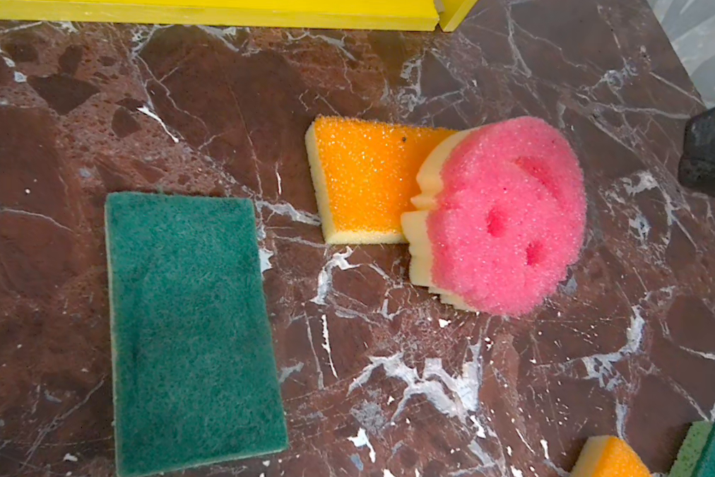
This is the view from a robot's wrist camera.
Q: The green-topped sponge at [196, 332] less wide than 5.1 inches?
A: yep
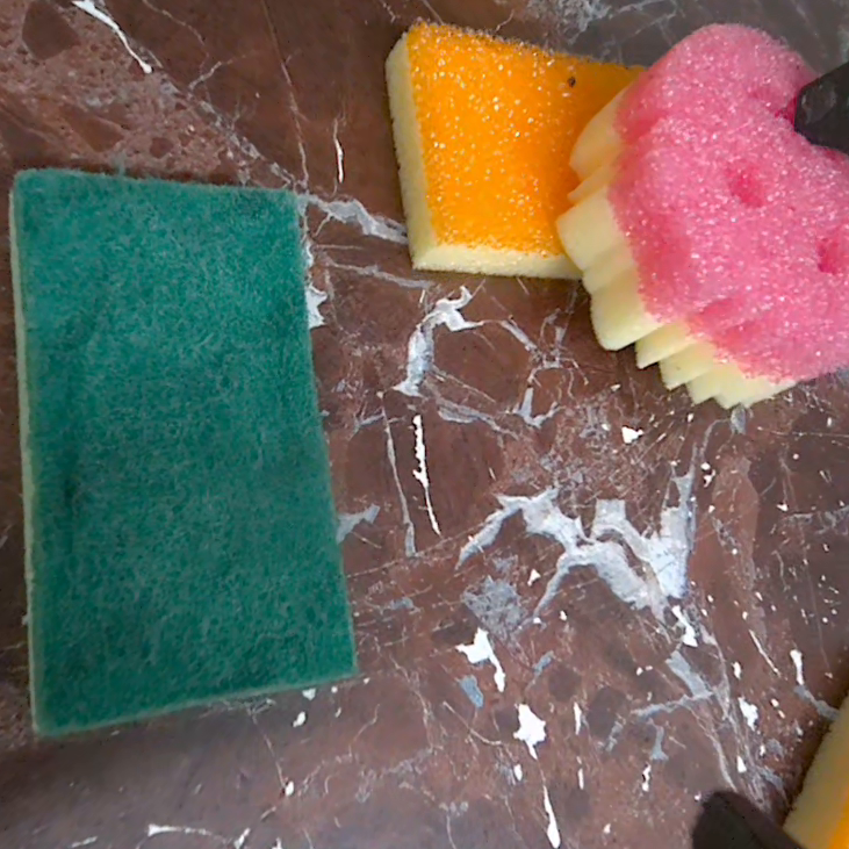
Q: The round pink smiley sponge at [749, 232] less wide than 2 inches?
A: nope
